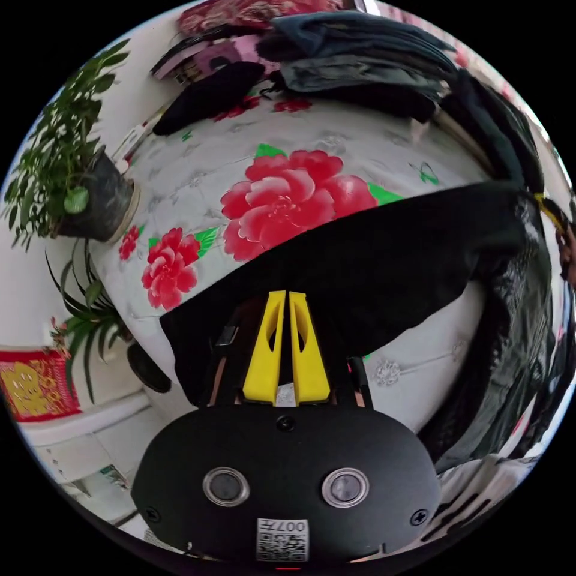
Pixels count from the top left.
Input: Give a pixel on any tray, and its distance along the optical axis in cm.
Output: not found
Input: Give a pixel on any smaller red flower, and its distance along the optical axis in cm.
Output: (171,267), 21.2 cm
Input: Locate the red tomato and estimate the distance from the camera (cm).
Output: red tomato not found
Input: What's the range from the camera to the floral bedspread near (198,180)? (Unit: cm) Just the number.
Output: 22.0
